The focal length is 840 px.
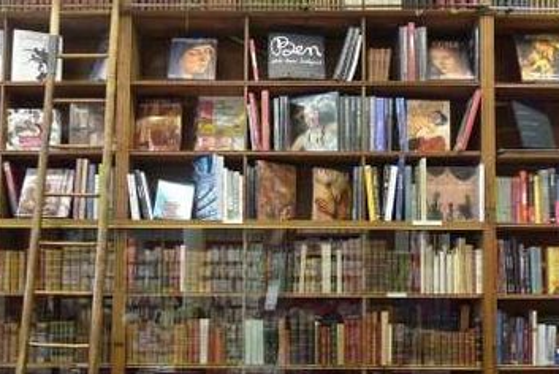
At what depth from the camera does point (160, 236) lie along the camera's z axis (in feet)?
15.1

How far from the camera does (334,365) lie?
14.9ft

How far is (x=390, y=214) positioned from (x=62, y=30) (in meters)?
2.22

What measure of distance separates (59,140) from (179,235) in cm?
93

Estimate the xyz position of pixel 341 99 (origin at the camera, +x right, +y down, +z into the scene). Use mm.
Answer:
(352, -499, 4804)

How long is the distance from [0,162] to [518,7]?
10.1ft

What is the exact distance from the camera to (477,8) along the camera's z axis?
472 cm

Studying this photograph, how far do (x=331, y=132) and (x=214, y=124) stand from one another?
2.23 ft

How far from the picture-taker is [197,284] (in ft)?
14.9

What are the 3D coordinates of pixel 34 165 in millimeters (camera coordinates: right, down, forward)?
(-1440, -124, 4959)

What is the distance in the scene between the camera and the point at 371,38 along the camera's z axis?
5.05m

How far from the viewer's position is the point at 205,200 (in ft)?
15.7

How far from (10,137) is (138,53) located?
0.89 m

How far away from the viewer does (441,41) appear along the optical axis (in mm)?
4958

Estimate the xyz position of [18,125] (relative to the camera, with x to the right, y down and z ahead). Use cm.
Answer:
(-152, -35, 491)

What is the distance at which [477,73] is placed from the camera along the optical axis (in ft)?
15.6

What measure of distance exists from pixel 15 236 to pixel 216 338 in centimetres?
129

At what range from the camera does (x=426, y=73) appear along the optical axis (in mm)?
4816
